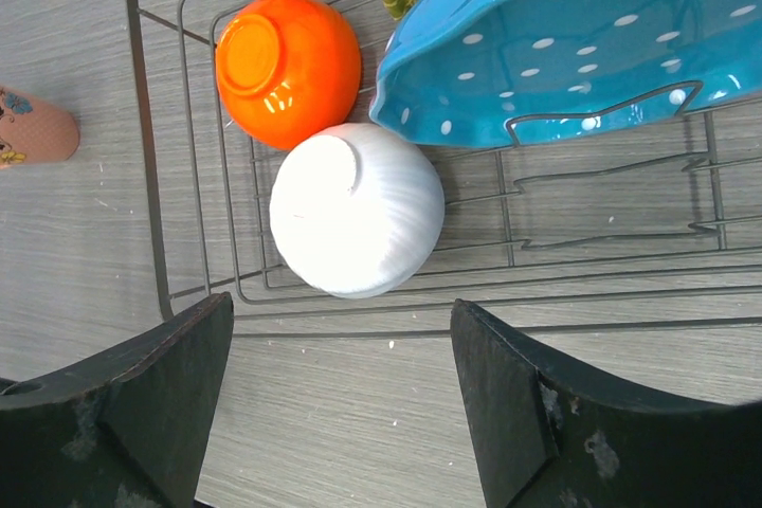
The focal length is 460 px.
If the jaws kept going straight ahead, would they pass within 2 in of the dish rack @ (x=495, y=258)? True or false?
False

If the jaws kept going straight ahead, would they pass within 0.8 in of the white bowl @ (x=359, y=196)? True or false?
False

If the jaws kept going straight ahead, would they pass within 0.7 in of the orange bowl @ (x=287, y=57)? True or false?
False

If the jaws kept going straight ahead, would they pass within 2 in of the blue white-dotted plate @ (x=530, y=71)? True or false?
False

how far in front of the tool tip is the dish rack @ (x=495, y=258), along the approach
11.7 cm.

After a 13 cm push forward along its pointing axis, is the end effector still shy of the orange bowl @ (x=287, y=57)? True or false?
True

